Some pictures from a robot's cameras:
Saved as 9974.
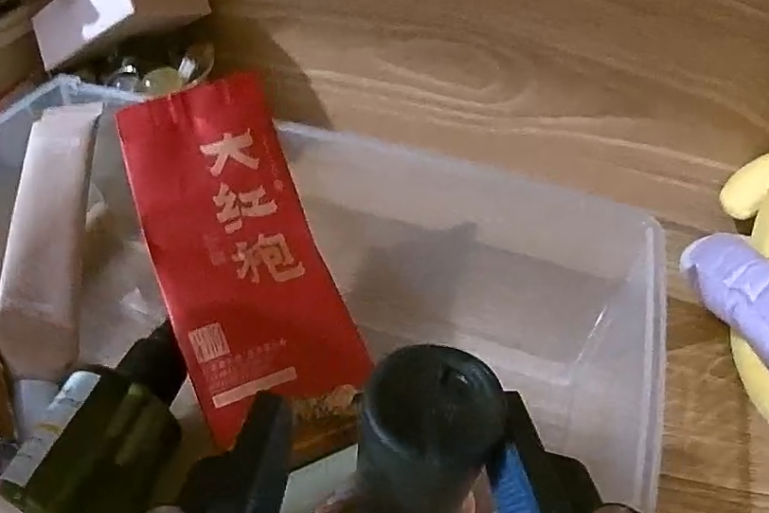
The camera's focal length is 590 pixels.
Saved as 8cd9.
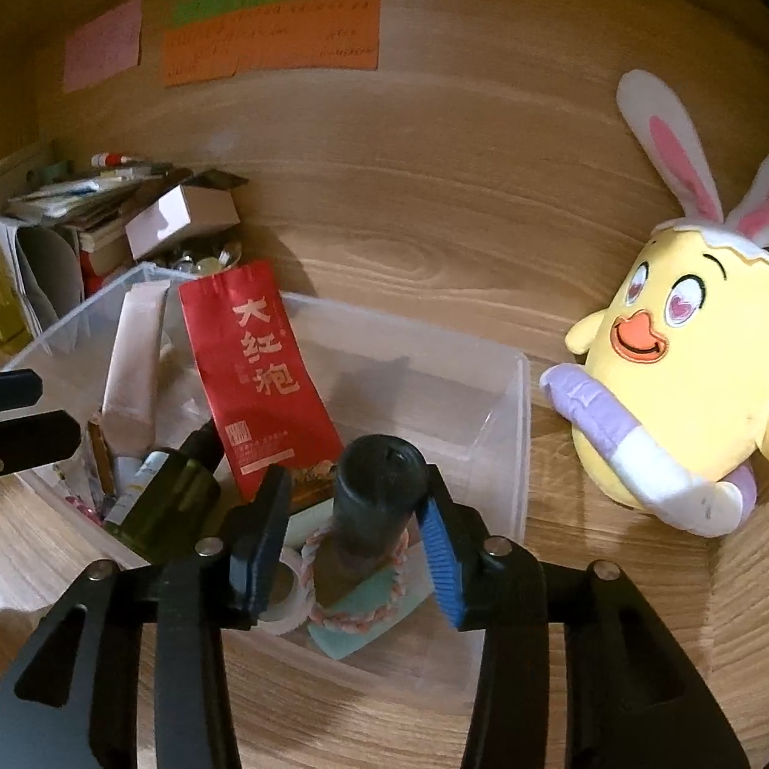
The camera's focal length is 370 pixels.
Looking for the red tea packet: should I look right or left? left
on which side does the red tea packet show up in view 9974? left
